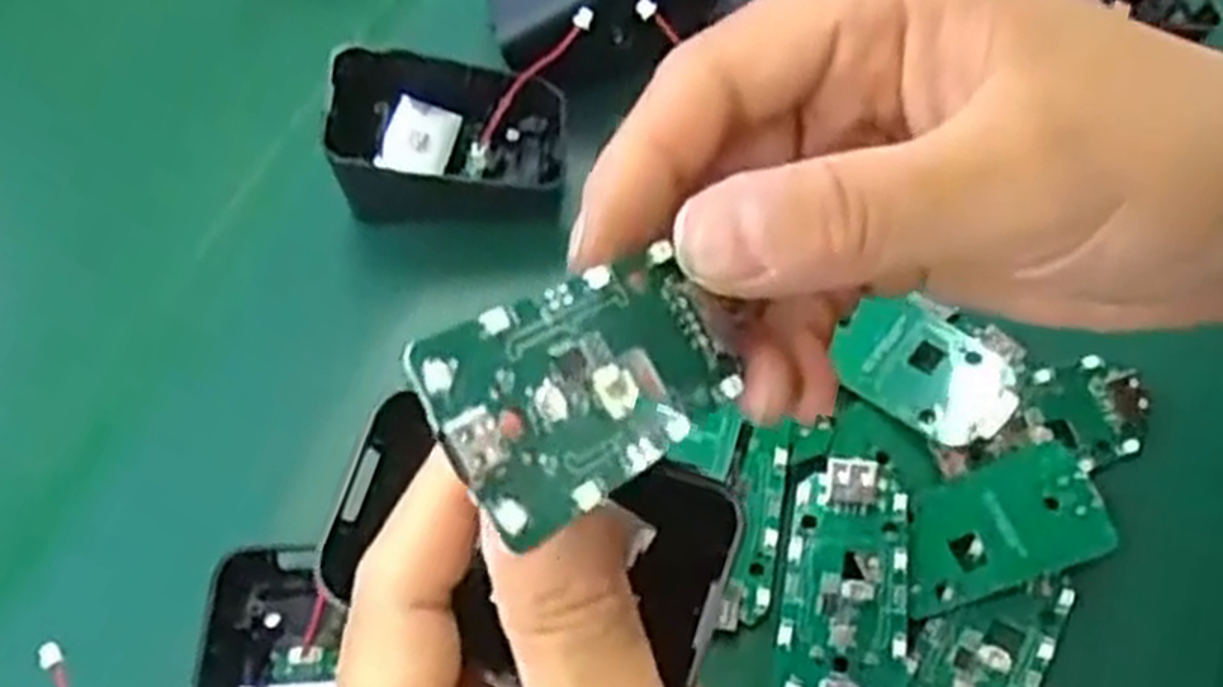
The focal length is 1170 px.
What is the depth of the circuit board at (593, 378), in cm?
17.5
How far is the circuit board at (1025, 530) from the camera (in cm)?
30.4
